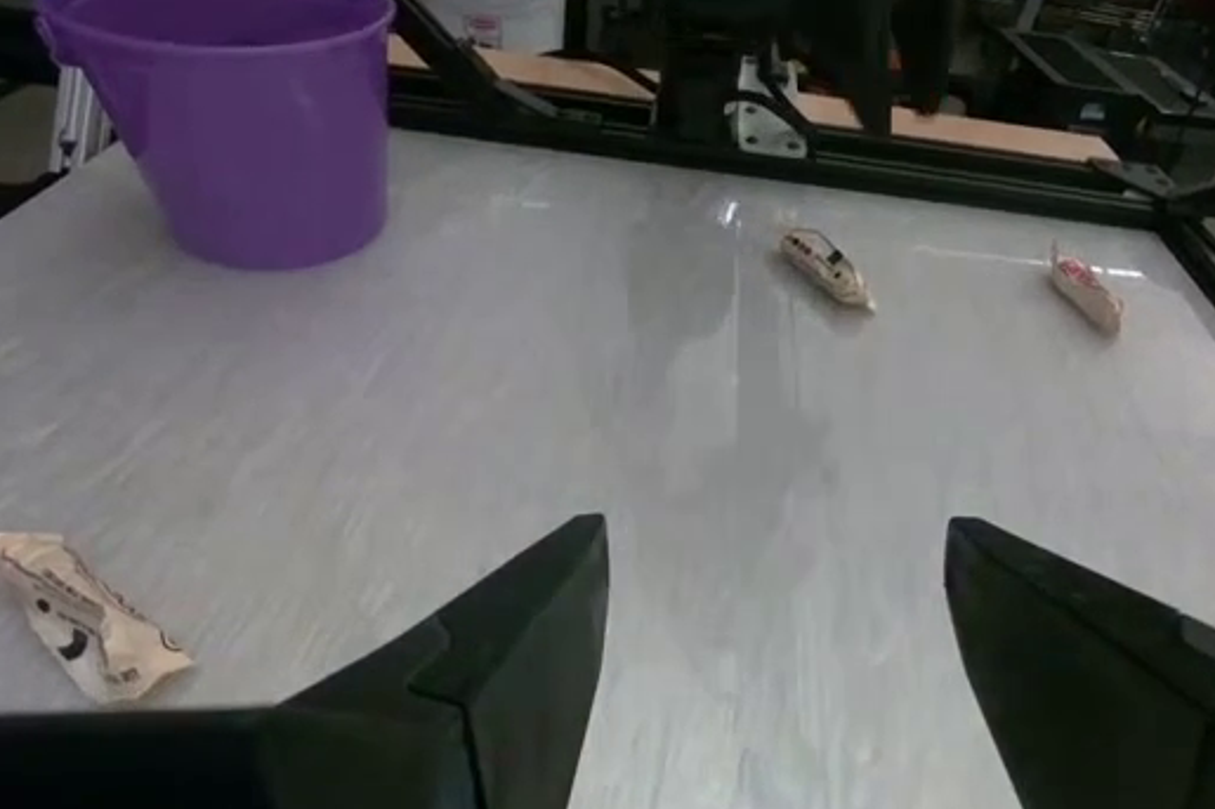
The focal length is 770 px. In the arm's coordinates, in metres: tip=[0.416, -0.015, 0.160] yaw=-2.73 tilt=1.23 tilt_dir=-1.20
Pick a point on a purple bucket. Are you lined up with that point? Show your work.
Purple bucket: at (258, 112)
Where the gripper would land if lowered vertically: below the picture
Offset right in the picture ≈ -0.203 m
Offset up in the picture ≈ 0.272 m
Picture right, in the arm's axes = (cos(yaw), sin(yaw)) = (cos(-2.73), sin(-2.73)) = (-0.916, -0.400)
Picture up, in the arm's axes = (-sin(yaw), cos(yaw)) = (0.400, -0.916)
Move = offset right × picture right + offset up × picture up = -0.203 × (-0.916, -0.400) + 0.272 × (0.400, -0.916) = (0.295, -0.168) m
New position = tip + move = (0.416, -0.015) + (0.295, -0.168) = (0.711, -0.183) m
Distance to move = √(0.295² + (-0.168)²) = 0.339 m
Lined up (within 0.02 m)? 0.339 ≥ 0.02, so no
